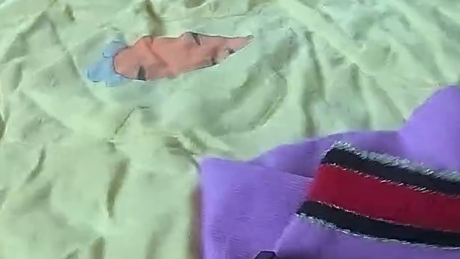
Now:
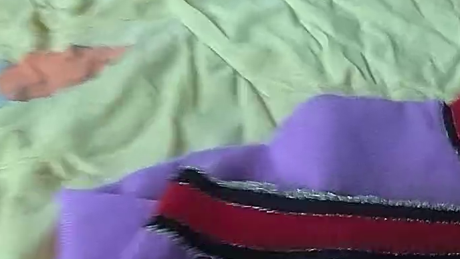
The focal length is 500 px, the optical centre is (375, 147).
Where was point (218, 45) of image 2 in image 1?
[336, 41]
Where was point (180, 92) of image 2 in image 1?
[305, 81]
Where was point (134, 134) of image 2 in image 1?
[264, 116]
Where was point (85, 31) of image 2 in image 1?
[200, 21]
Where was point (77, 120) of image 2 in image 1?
[203, 100]
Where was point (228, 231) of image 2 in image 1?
[376, 203]
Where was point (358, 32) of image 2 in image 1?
out of view
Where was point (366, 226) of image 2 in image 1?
out of view
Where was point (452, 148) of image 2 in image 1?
out of view
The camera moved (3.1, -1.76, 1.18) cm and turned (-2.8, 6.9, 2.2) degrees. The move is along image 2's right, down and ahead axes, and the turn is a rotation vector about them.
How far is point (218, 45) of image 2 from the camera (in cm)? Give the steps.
Match in image 1: (336, 41)
Lens distortion: too large to triangulate
Depth: about 28.4 cm
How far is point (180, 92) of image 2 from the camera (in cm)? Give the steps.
Match in image 1: (305, 81)
Lens distortion: too large to triangulate
Depth: about 24.5 cm
